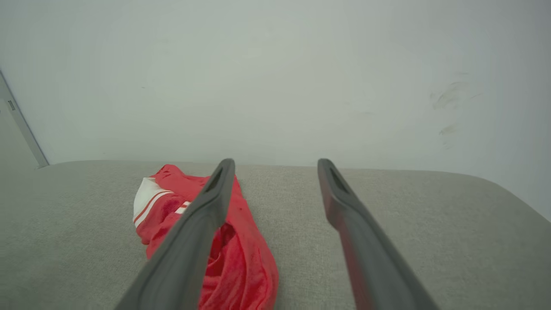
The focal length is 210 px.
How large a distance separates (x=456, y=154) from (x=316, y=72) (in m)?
0.448

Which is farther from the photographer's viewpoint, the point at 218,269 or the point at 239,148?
the point at 239,148

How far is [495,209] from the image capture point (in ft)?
0.980

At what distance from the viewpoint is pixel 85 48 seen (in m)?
0.610

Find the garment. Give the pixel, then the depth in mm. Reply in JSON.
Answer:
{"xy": [241, 241], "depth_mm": 181}

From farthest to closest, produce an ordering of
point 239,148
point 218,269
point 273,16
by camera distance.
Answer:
point 239,148 → point 273,16 → point 218,269

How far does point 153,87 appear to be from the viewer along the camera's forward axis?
0.627 meters

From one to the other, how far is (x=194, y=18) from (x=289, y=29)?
24.6 centimetres

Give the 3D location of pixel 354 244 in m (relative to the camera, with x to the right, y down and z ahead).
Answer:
(0.026, 0.029, 0.066)

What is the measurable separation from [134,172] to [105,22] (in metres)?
0.458

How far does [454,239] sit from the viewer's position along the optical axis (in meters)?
0.251

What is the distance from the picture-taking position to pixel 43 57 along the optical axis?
0.647m

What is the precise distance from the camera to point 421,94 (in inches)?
20.26

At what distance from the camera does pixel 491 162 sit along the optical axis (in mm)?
554

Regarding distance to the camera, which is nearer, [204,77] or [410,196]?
[410,196]

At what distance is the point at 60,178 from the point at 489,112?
1.050 metres

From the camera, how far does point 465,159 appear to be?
56.2cm

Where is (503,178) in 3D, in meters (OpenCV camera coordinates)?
(0.657, 0.071, 0.565)
